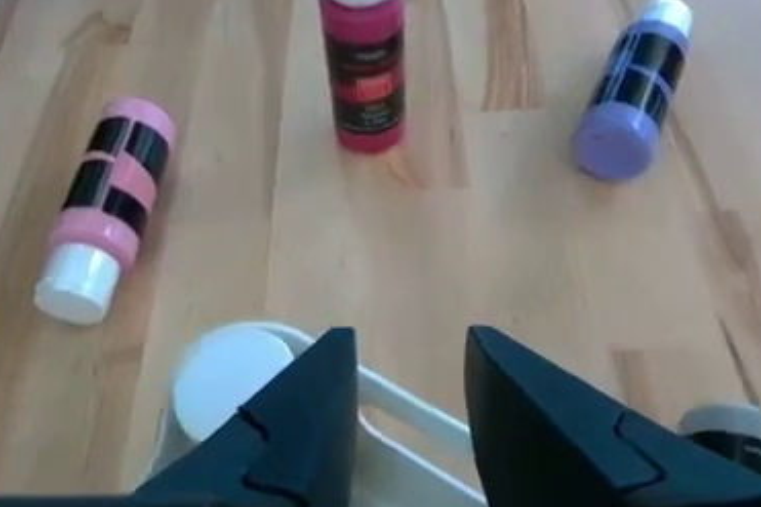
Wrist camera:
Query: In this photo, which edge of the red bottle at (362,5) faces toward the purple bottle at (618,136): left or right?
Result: right
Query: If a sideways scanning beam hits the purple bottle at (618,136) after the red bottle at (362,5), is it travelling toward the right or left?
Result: right
